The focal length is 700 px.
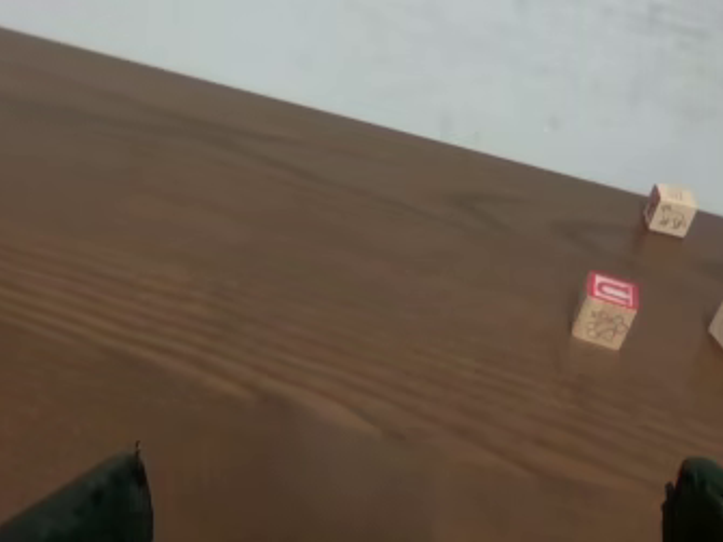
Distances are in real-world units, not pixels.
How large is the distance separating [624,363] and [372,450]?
17.0 cm

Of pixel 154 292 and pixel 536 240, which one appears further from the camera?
pixel 536 240

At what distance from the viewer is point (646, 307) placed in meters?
0.448

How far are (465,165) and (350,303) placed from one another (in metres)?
0.228

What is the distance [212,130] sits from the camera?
1.829ft

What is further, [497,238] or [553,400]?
[497,238]

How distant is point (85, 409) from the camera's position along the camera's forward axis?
313mm

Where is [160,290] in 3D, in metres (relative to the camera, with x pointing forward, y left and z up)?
(0.387, 0.107, -0.010)

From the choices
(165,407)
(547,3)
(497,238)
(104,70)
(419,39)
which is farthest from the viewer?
(104,70)

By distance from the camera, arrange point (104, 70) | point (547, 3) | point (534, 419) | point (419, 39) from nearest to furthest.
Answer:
point (534, 419)
point (547, 3)
point (419, 39)
point (104, 70)

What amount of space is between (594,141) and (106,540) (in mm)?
560

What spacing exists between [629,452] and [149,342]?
0.793 feet

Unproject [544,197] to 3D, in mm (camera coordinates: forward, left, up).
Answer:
(557, -149, 60)

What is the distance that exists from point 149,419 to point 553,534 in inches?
7.07

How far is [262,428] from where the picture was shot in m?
0.319

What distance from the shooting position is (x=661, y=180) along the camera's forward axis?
582 millimetres

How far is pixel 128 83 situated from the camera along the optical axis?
604 mm

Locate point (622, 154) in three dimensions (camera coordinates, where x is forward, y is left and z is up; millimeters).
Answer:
(577, -222, 99)

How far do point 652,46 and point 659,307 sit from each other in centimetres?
21.5

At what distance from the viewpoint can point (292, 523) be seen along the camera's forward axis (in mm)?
282

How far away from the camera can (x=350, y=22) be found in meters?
0.577

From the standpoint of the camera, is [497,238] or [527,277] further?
[497,238]

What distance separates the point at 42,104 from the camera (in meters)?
0.546
